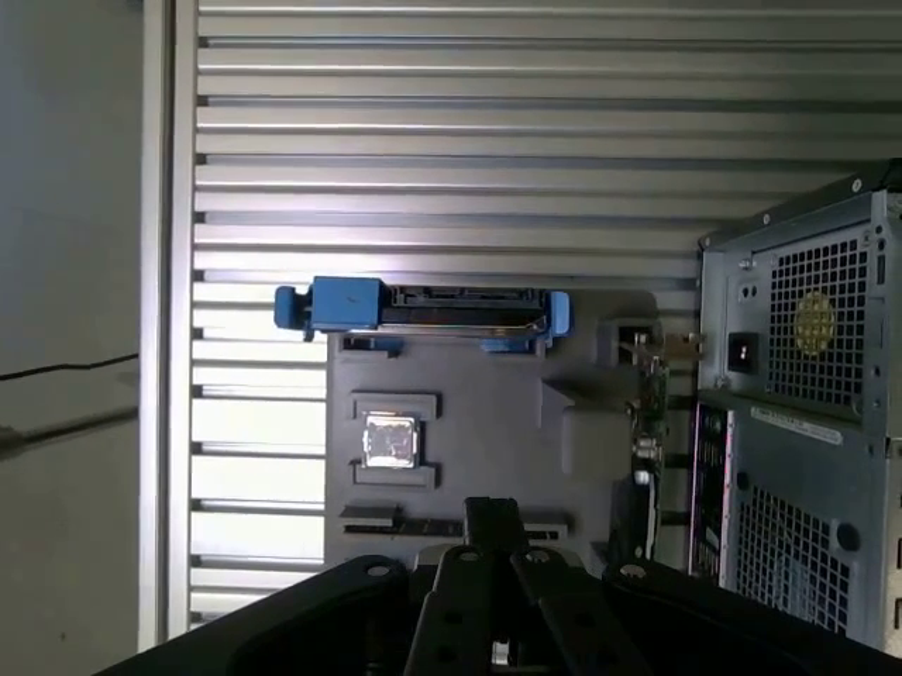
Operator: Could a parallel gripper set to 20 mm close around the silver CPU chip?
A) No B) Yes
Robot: A
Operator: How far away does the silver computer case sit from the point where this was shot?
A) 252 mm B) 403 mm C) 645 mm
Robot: A
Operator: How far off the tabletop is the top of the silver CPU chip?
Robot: 19 mm
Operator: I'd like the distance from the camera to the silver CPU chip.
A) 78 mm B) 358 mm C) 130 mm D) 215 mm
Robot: B
